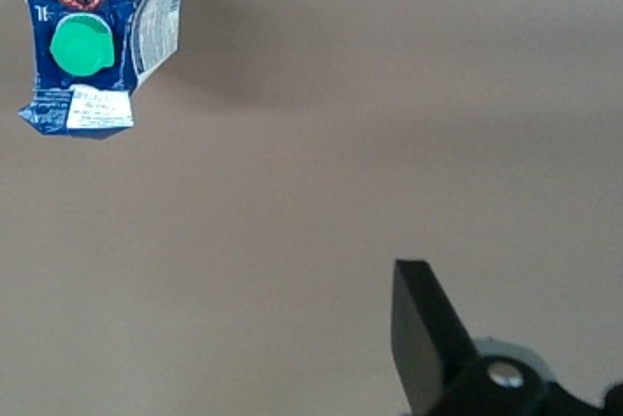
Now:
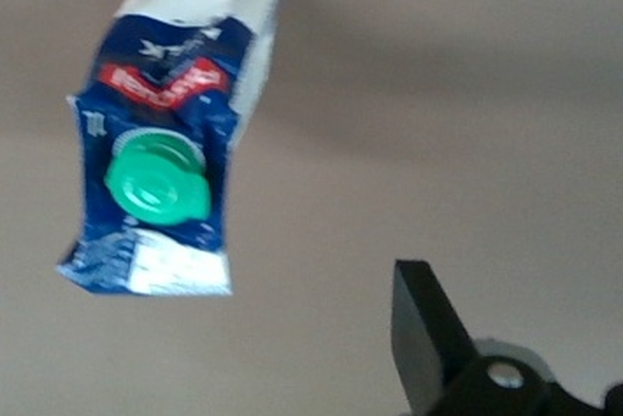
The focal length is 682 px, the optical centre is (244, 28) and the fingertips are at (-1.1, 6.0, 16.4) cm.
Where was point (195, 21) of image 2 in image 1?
out of view
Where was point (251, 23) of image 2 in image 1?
out of view
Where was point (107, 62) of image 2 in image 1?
out of view
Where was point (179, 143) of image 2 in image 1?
[96, 20]
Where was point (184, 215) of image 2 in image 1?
[99, 65]
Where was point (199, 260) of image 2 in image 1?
[111, 100]
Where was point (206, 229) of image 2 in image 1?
[115, 79]
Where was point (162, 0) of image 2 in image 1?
out of view
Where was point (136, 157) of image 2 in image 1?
[68, 28]
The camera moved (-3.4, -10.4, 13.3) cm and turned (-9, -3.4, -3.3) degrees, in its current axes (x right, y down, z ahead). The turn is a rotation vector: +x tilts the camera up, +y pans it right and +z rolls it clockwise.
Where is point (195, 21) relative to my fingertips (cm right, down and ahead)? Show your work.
In image 1: out of view, so can't triangulate
Estimated depth ≈ 30.1 cm
Right of the camera = (x - centre x) × depth / focal length = (195 - 244) × 30.1 / 682 = -2.2 cm
Down from the camera = (y - centre y) × depth / focal length = (21 - 28) × 30.1 / 682 = -0.3 cm
Offset = (right, down, depth) - fingertips = (-2.2, -0.3, 30.1) - (-1.1, 6.0, 16.4) = (-1.1, -6.3, 13.7) cm
Would closing now pinch that exact spot? no
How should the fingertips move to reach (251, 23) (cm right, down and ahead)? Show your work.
In image 1: out of view, so can't triangulate
Estimated depth ≈ 30.6 cm
Right of the camera = (x - centre x) × depth / focal length = (251 - 244) × 30.6 / 682 = 0.3 cm
Down from the camera = (y - centre y) × depth / focal length = (23 - 28) × 30.6 / 682 = -0.2 cm
Offset = (right, down, depth) - fingertips = (0.3, -0.2, 30.6) - (-1.1, 6.0, 16.4) = (1.4, -6.2, 14.2) cm
Would closing now pinch that exact spot? no
